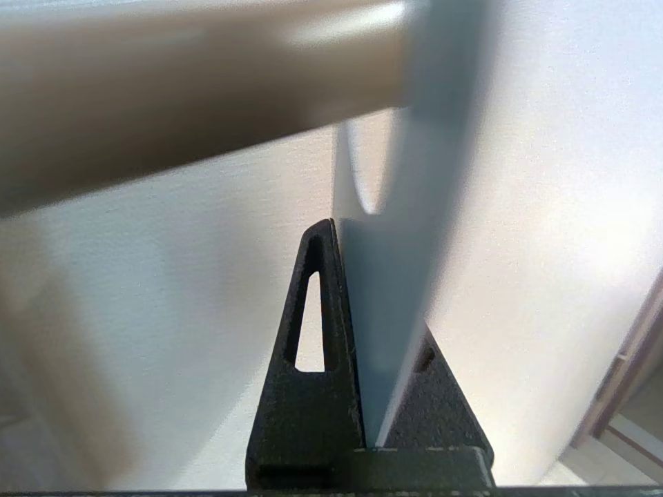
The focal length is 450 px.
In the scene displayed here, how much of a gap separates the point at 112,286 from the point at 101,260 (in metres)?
0.012

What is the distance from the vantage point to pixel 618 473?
89.3cm

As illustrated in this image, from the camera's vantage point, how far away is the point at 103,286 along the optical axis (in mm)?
154

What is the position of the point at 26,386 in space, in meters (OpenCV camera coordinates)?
(-0.109, 0.050, 0.151)

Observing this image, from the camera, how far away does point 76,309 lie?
152 millimetres

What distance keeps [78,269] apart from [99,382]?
0.052 metres

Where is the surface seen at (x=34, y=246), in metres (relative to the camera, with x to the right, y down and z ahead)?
(-0.093, -0.001, 0.133)

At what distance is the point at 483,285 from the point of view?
1.134ft

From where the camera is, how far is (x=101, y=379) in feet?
0.559

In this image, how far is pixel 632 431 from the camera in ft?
3.107

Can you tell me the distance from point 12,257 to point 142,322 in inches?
2.14

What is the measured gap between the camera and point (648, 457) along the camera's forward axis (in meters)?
0.911

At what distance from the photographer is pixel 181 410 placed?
0.669 feet

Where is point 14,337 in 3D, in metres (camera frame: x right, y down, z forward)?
(-0.107, 0.030, 0.142)

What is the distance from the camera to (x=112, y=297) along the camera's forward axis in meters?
0.158

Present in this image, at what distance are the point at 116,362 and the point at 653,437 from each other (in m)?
1.109

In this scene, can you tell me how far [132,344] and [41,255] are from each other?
0.054 m
